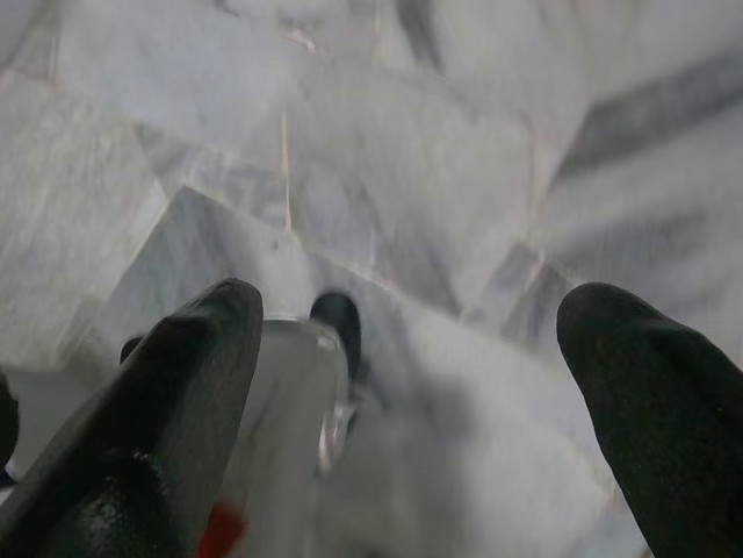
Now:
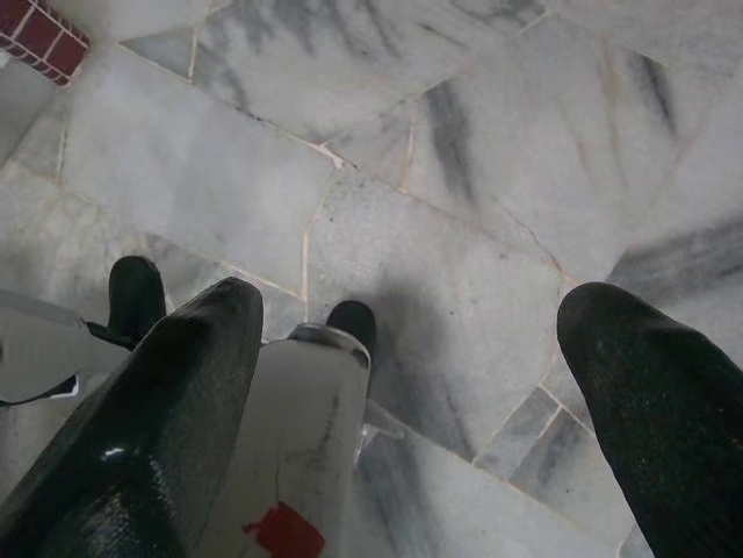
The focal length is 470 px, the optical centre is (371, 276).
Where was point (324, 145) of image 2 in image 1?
[297, 32]
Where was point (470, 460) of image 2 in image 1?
[458, 318]
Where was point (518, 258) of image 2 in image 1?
[489, 119]
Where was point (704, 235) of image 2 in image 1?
[671, 84]
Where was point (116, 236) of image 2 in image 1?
[106, 128]
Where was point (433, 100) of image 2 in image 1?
out of view
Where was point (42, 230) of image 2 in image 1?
[37, 129]
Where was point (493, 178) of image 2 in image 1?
[459, 47]
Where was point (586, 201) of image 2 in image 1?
[551, 61]
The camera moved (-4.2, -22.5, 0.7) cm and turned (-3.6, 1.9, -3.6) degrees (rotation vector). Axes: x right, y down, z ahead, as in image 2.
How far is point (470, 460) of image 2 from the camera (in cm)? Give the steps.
Match in image 1: (458, 318)
Lens distortion: small
With the camera's turn undone = (458, 318) rotated by (3.6, -1.9, 3.6) degrees = (440, 293)
Disparity in y = 293 - 460 = -167 px
Pixels from centre = 293 - 276 = 17 px
Depth = (focal length × move down - pixels from centre × move ahead) / disparity = (470 × (-22.5) - 17 × 0.7) / (-167) = (-10575 - 11.9) / (-167) = -10586.9 / (-167) = 63.4 cm
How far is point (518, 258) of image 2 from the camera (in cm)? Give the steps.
Match in image 1: (489, 119)
Lens distortion: small
With the camera's turn undone = (489, 119) rotated by (3.6, -1.9, 3.6) degrees = (486, 94)
Disparity in y = 94 - 258 = -164 px
Pixels from centre = 94 - 276 = -182 px
Depth = (focal length × move down - pixels from centre × move ahead) / disparity = (470 × (-22.5) - (-182) × 0.7) / (-164) = (-10575 - (-127.4)) / (-164) = -10447.6 / (-164) = 63.7 cm
